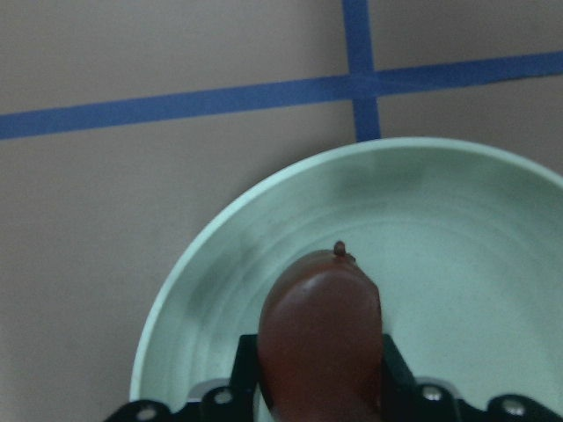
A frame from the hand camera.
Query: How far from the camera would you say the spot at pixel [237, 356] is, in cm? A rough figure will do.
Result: Depth: 14 cm.
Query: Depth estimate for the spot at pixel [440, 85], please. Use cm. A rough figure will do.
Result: I'd estimate 16 cm.
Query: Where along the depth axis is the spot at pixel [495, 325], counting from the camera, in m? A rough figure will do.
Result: Roughly 0.16 m.
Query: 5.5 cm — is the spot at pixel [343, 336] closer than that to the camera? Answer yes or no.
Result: no
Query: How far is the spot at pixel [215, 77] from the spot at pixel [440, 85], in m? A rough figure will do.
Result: Close to 0.09 m.
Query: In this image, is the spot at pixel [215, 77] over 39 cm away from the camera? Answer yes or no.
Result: no
